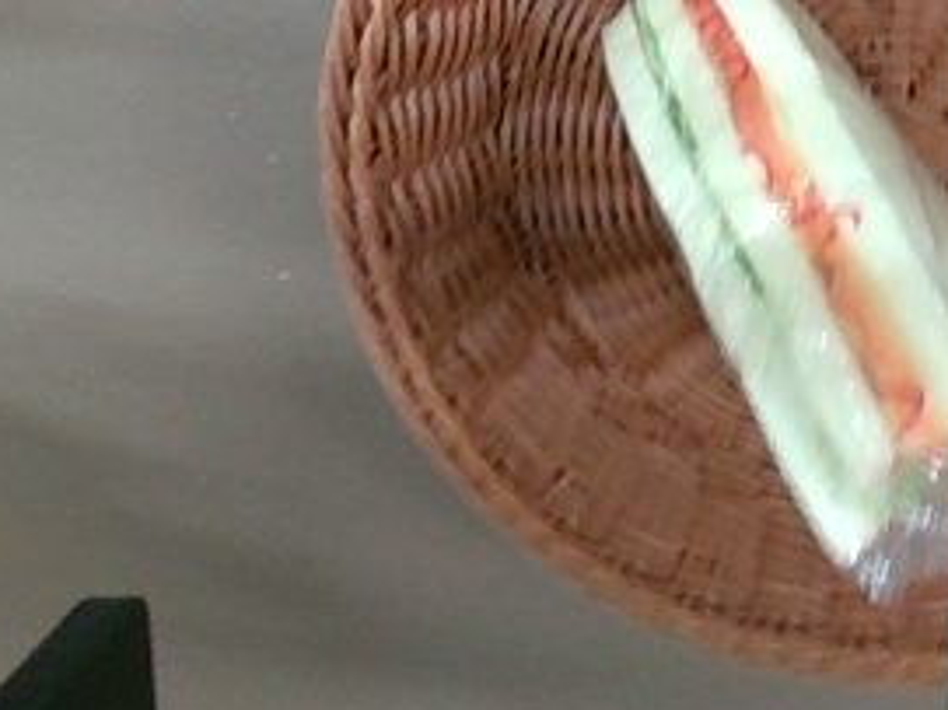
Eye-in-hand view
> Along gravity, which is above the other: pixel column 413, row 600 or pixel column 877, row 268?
pixel column 877, row 268
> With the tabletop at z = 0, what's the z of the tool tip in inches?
9.4 inches
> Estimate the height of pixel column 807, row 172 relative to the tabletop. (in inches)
3.2 inches
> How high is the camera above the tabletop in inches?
14.6 inches
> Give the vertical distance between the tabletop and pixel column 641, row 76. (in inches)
1.8 inches
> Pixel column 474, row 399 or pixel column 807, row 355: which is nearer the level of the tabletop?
pixel column 474, row 399
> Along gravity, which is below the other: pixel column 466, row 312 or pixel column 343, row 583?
pixel column 343, row 583
